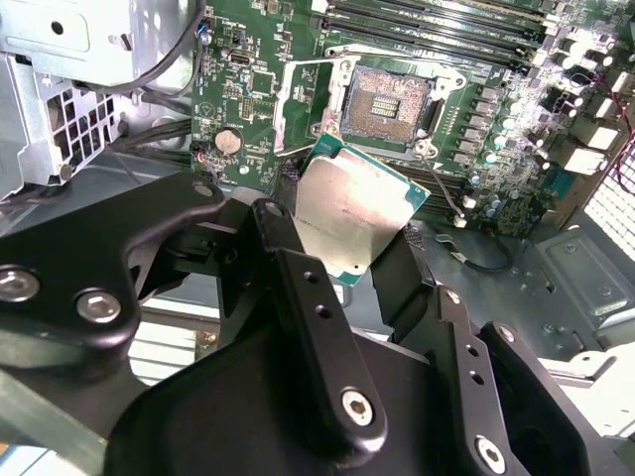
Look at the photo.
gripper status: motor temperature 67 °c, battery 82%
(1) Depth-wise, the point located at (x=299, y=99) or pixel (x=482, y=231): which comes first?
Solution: The point located at (x=299, y=99).
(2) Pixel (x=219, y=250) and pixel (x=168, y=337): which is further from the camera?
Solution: Pixel (x=168, y=337) is further away.
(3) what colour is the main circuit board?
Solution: green
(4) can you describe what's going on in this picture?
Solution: a black robotic gripper is reaching into an open computer case and holding a square chip with a metal top. behind it is a circuit board with an empty socket, memory slots and lots of small components. some cables and metal case parts are visible around the edges.
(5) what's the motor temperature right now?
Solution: the motor temperature is 67 °c.
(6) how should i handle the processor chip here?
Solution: hold it gently by its edges and avoid touching the contacts on the underside.
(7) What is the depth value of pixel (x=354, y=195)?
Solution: The camera is 0.145 metres from pixel (x=354, y=195).
